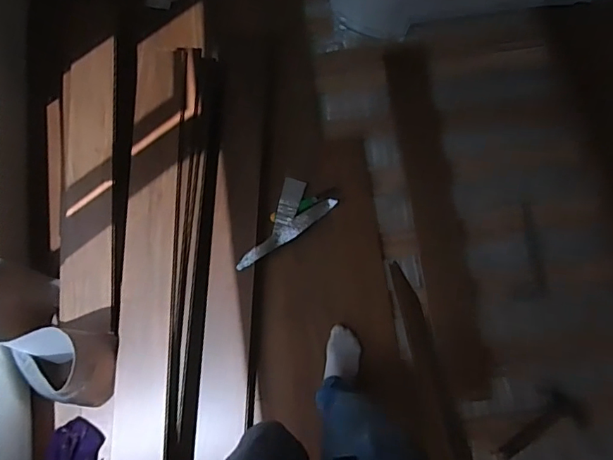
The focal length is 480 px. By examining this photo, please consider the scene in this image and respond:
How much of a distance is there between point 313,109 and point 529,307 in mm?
852

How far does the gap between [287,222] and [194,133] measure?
36.5 centimetres

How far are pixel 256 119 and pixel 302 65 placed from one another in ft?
0.779

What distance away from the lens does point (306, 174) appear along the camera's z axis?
1.426 meters

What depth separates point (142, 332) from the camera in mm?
1220

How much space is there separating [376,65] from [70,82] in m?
0.909

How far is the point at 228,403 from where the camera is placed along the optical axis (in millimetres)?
1293

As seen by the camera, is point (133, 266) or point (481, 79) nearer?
point (133, 266)

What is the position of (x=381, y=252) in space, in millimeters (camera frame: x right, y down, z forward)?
(217, 62, 1391)

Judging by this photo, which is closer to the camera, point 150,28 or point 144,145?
point 144,145

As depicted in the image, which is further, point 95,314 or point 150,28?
point 150,28

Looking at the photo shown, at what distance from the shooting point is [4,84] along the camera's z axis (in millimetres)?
1350

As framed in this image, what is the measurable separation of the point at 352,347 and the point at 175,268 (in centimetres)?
52.6

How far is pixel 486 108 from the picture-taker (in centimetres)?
142.0

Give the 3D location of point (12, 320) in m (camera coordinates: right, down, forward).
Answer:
(-0.749, 0.228, 1.244)

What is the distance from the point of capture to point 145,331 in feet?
3.998

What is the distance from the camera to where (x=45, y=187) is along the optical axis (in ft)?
4.805

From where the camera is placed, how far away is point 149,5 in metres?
1.451

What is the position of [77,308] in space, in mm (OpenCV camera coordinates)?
(-598, 203, 1275)

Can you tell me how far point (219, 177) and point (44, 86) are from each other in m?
0.616

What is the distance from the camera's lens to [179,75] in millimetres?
1304
